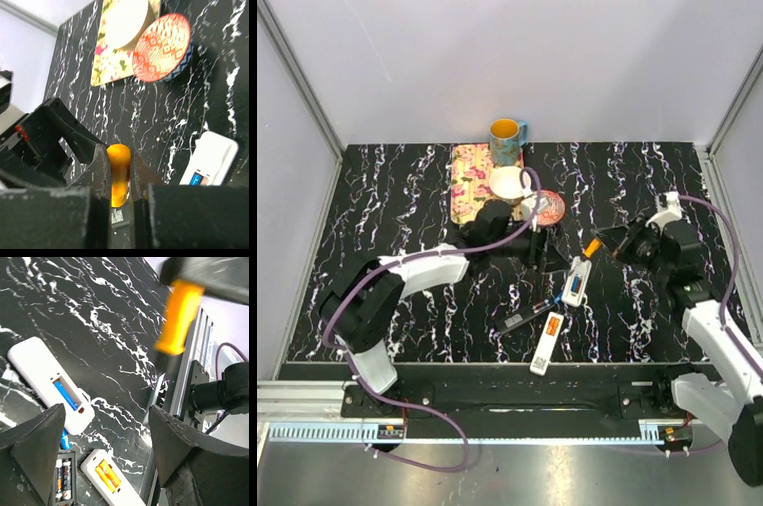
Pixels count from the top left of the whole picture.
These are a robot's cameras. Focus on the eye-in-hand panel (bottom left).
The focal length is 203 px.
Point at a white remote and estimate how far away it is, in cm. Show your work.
Location: (52, 387)
Endpoints: (19, 343), (87, 425)
Apparent size = sqrt((87 - 19)**2 + (425 - 343)**2) = 107 px
Actual size ~ 13.1 cm
Distance = focal length * actual size / apparent size = 203 * 13.1 / 107 = 24.9 cm
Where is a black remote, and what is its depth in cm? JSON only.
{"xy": [64, 481], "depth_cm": 24.0}
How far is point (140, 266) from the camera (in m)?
0.463
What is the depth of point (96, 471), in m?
0.259
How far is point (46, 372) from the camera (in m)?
0.245
